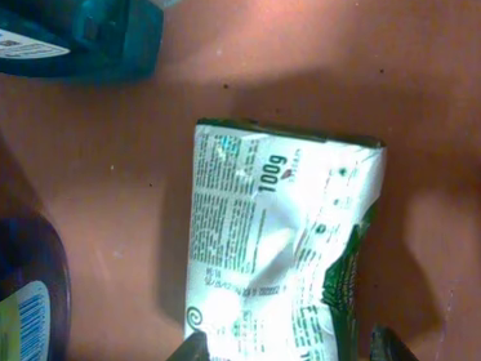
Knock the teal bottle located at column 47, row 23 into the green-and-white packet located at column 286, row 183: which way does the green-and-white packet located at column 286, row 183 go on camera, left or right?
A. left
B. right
B. right

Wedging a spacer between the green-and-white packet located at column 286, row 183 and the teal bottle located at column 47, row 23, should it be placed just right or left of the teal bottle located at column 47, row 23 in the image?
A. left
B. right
B. right

